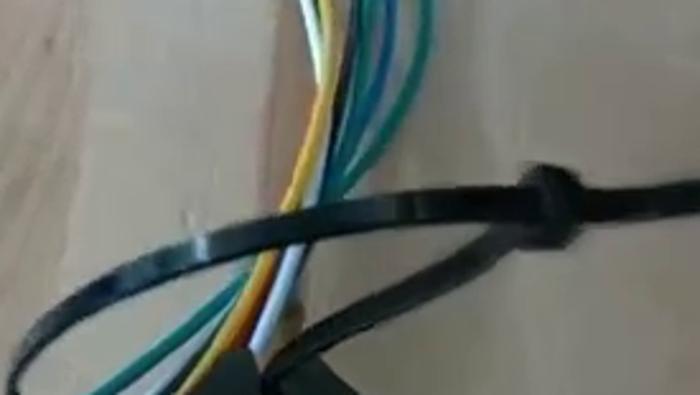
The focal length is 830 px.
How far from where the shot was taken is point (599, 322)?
0.152 meters

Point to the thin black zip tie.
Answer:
(375, 240)

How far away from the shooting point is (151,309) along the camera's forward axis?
0.140 m

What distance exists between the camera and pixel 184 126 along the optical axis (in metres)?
0.165

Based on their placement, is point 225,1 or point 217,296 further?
point 225,1

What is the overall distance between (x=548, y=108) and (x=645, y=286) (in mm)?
42

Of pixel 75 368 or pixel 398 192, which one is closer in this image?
pixel 75 368

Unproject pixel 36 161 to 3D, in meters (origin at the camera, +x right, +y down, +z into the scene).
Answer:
(-0.061, -0.007, 0.155)

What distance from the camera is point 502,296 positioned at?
152 millimetres

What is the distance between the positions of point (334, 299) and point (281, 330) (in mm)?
11

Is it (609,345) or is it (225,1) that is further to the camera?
(225,1)

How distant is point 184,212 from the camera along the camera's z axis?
153 millimetres

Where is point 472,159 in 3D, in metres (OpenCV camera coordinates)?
(0.023, -0.007, 0.170)

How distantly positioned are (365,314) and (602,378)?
40mm

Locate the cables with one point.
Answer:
[324,11]

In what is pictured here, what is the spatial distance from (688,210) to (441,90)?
51 mm

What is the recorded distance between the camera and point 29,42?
0.173 meters

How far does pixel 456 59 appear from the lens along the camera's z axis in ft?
0.609

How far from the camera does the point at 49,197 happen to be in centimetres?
15.0
